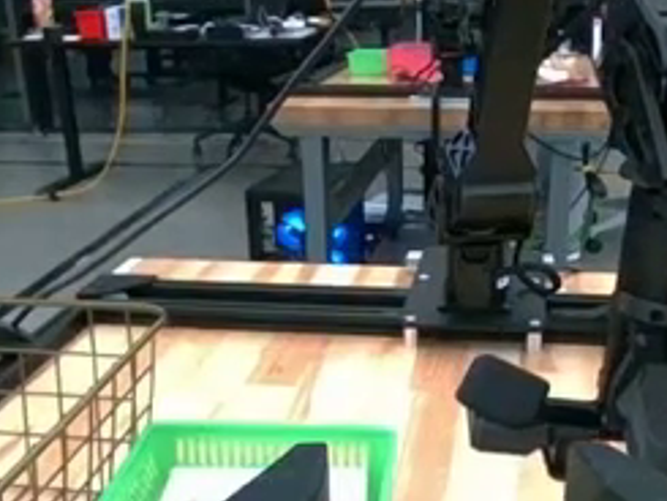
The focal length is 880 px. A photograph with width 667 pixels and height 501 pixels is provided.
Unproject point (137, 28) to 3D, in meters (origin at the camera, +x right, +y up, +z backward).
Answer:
(-0.981, 1.106, -4.618)

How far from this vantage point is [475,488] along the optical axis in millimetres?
554

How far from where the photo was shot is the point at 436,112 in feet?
6.718

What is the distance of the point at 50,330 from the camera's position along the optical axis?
0.800 metres

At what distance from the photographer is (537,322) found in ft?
2.499

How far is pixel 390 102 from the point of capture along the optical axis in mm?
2192

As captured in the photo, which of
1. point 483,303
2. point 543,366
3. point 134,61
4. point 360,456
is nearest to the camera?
point 360,456

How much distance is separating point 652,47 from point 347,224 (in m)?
2.439

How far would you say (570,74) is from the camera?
7.055 feet

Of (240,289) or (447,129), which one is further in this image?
(447,129)

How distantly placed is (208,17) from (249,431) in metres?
4.516

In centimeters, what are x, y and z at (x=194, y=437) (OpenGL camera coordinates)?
(-8.4, -11.4, -53.3)

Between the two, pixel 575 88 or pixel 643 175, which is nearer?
pixel 643 175

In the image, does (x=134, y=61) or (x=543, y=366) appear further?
(x=134, y=61)

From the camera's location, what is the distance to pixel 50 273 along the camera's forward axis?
3.478 m

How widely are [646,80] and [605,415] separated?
0.154 meters

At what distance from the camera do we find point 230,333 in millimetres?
816

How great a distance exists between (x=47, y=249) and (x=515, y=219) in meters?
3.319

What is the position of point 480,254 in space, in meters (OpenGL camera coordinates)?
(0.128, -0.005, -0.764)

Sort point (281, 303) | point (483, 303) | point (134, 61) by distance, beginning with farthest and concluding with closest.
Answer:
point (134, 61) > point (281, 303) > point (483, 303)

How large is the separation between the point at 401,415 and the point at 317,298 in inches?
9.05

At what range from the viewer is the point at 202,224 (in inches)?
151.57

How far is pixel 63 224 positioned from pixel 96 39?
1.045 m
